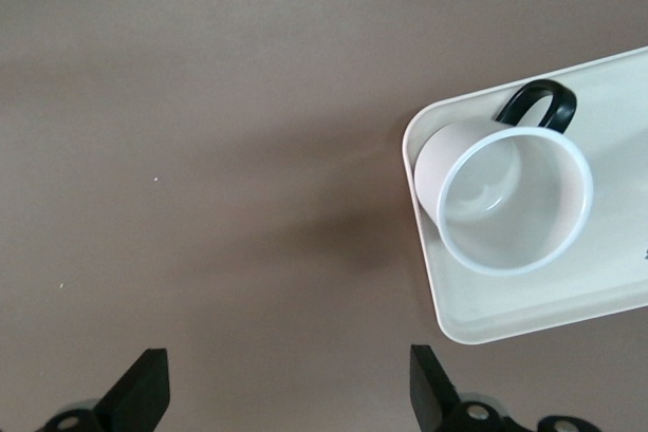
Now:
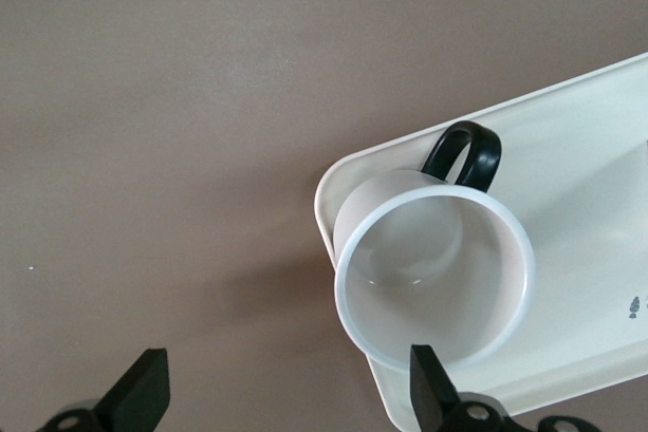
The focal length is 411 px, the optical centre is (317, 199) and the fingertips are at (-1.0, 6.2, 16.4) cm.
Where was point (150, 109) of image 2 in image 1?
[272, 49]
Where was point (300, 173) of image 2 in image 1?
[392, 115]
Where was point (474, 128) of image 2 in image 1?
[554, 84]
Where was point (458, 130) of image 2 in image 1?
[536, 86]
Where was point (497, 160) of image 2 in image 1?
[573, 111]
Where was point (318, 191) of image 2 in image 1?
[408, 130]
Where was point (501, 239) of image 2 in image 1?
[567, 176]
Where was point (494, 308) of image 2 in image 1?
[552, 231]
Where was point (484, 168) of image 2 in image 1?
[562, 118]
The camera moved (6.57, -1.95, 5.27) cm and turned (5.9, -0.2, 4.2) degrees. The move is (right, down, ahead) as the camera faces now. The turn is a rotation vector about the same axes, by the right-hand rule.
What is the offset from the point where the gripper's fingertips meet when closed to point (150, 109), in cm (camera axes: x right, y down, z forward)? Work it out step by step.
In image 1: (272, 49)
Lens distortion: small
Without the rotation = (272, 49) rotated by (-5.9, 0.2, -4.2) degrees = (266, 99)
Shift in x = 266 − 150 = 116 px
Pixels from centre = 266 − 317 = -51 px
Depth = (focal length × move right − pixels from centre × move ahead) ÷ shift = (411 × 6.57 − (-51) × 5.27) ÷ 116 = (2700.27 − (-268.77)) ÷ 116 = 2969.04 ÷ 116 = 25.6 cm
Right of the camera = (x − centre x) × depth ÷ focal length = (150 − 317) × 25.6 ÷ 411 = -10.4 cm
Down from the camera = (y − centre y) × depth ÷ focal length = (109 − 199) × 25.6 ÷ 411 = -5.6 cm
From the fingertips = (right, down, depth) − fingertips = (-10.4, -5.6, 25.6) − (-1.0, 6.2, 16.4) = (-9.4, -11.8, 9.2) cm
Would the fingertips close on that exact spot? no
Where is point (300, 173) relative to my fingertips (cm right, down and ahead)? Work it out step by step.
In image 1: (392, 115)
Lens distortion: small
Without the rotation = (392, 115) rotated by (-5.9, 0.2, -4.2) degrees = (388, 153)
Shift in x = 388 − 300 = 88 px
Pixels from centre = 388 − 317 = 71 px
Depth = (focal length × move right − pixels from centre × move ahead) ÷ shift = (411 × 6.57 − 71 × 5.27) ÷ 88 = (2700.27 − 374.17) ÷ 88 = 2326.1 ÷ 88 = 26.4 cm
Right of the camera = (x − centre x) × depth ÷ focal length = (300 − 317) × 26.4 ÷ 411 = -1.1 cm
Down from the camera = (y − centre y) × depth ÷ focal length = (173 − 199) × 26.4 ÷ 411 = -1.7 cm
From the fingertips = (right, down, depth) − fingertips = (-1.1, -1.7, 26.4) − (-1.0, 6.2, 16.4) = (-0.1, -7.9, 10.0) cm
Would the fingertips close on that exact spot? no
